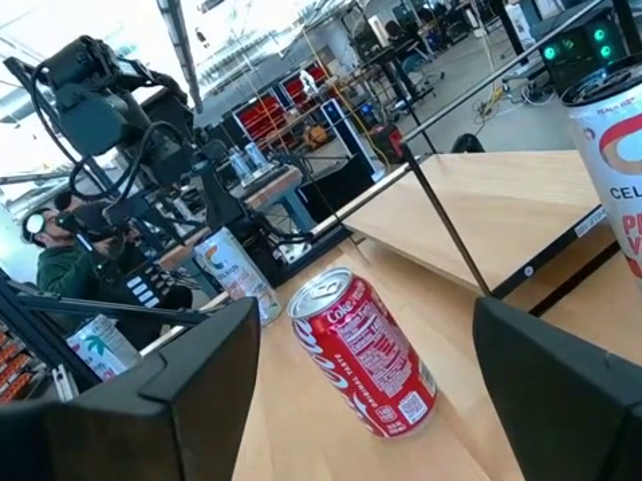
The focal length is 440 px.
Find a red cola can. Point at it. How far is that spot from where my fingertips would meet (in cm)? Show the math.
Where the fingertips would meet: pixel (372, 315), depth ≈ 10.9 cm
Red cola can: pixel (353, 340), depth ≈ 28.8 cm
Ahead = object depth - fingertip depth = 28.8 - 10.9 = 17.9 cm
Right of the fingertips ≈ 0.4 cm
Down from the fingertips ≈ 4.8 cm
Straight-line distance = √(ahead² + right² + down²) = √(17.9² + 0.4² + 4.8²) = 18.5 cm
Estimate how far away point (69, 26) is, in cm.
391.1
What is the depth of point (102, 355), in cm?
58.8
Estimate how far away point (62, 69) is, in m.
0.495
